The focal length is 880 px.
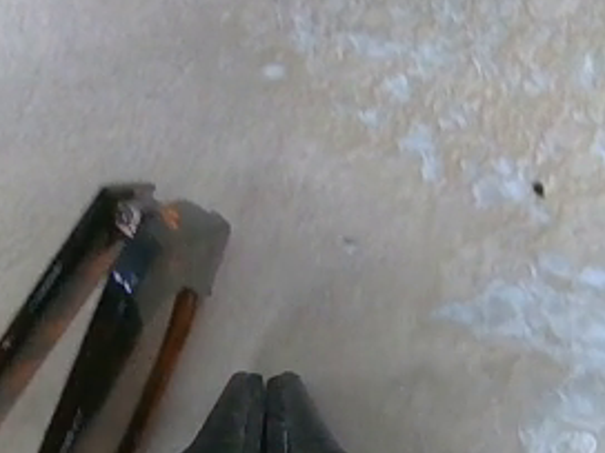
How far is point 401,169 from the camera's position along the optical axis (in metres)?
0.147

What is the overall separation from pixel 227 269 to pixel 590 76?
67 mm

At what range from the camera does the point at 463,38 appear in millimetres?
145

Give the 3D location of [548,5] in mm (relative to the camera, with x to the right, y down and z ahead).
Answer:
(39, -35, 143)

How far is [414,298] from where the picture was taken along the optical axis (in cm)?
14.8

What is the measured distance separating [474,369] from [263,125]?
0.179ft

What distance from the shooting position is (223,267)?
152 millimetres

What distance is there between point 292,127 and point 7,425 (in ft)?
0.249

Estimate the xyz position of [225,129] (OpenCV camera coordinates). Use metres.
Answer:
(-0.013, -0.016, 0.150)

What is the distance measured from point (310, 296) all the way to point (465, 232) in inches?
1.11

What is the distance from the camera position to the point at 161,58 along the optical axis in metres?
0.151

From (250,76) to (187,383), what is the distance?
0.054 meters

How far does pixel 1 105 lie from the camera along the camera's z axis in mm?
155

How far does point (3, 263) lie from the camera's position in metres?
0.157

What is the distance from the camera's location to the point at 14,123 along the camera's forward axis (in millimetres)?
155

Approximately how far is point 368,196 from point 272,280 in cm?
2.2

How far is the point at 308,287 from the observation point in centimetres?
15.0

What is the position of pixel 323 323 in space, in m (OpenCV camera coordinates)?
(0.004, 0.017, 0.150)
